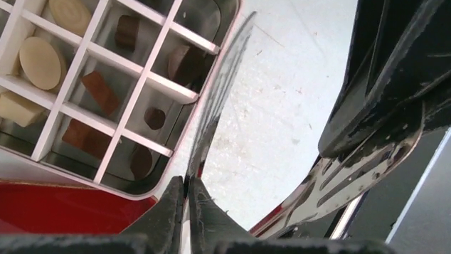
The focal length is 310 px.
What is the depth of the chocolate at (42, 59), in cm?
24.2
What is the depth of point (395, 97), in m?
0.085
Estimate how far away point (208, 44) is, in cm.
23.1
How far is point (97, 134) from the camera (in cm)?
24.9
